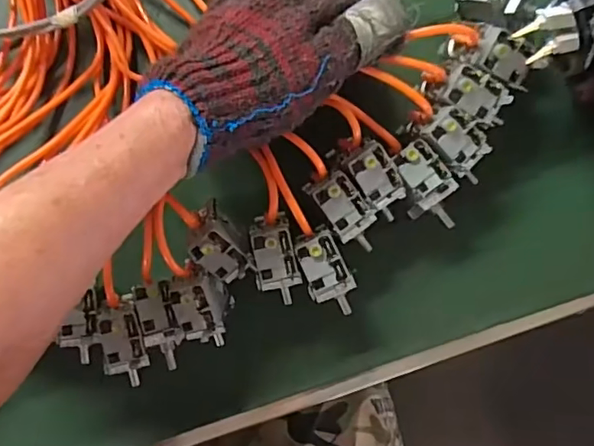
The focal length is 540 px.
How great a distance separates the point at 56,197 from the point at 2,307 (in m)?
0.053

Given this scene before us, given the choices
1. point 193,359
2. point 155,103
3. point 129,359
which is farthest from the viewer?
point 193,359

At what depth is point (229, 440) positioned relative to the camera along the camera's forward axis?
43.0cm

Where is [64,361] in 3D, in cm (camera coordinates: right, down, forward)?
(-15.9, 9.5, 35.3)

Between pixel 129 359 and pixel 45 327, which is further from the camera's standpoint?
pixel 129 359

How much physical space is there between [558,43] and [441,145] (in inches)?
3.21

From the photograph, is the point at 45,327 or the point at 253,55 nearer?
the point at 45,327

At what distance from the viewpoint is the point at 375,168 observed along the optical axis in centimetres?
32.2

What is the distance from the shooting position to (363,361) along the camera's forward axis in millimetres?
362

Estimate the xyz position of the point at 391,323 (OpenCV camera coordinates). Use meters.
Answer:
(0.062, 0.066, 0.364)

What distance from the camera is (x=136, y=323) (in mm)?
313

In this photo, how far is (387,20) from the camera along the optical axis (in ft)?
1.007

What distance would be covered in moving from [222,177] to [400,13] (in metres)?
0.143

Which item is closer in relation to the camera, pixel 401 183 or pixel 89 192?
pixel 89 192

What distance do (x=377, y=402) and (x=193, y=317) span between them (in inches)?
9.04

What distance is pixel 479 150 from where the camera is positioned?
332 millimetres

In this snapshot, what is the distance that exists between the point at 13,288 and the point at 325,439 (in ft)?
0.938

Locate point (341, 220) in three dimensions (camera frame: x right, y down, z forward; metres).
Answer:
(0.025, -0.001, 0.324)

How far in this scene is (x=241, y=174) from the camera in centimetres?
36.0

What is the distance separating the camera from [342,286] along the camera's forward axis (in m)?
0.322

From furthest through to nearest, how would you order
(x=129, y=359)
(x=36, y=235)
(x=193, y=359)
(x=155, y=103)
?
(x=193, y=359)
(x=129, y=359)
(x=155, y=103)
(x=36, y=235)

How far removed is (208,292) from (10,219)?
0.399 feet

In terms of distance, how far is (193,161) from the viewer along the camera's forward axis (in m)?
0.278
